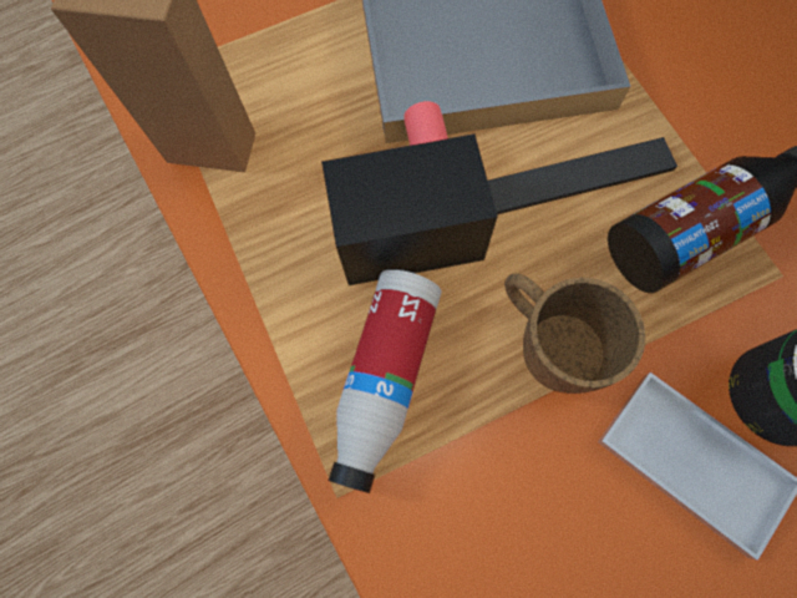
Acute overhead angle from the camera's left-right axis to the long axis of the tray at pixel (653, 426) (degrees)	40
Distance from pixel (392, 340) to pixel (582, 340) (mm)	150
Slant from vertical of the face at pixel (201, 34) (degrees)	0
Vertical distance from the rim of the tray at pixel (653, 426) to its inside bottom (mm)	9
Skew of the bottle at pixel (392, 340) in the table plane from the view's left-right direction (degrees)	74
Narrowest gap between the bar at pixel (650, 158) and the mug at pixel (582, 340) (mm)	70
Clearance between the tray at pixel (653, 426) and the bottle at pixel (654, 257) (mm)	59
